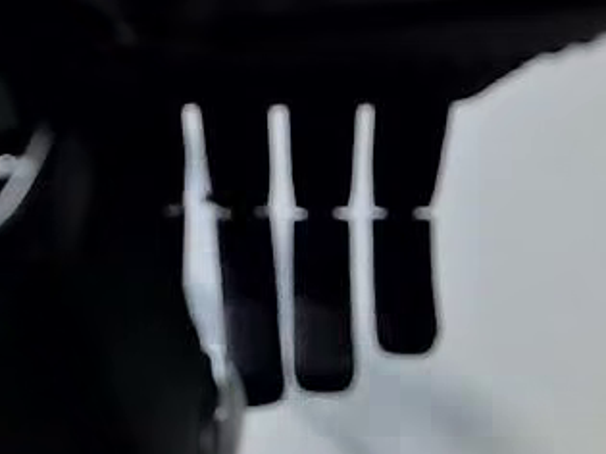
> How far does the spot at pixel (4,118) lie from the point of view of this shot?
Approx. 6.7 cm.
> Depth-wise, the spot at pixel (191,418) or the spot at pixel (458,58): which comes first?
The spot at pixel (458,58).
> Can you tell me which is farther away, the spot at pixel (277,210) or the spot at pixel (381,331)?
The spot at pixel (277,210).
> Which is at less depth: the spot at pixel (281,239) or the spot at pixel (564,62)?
The spot at pixel (281,239).
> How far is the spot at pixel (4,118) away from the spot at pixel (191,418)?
Approx. 5.4 cm.
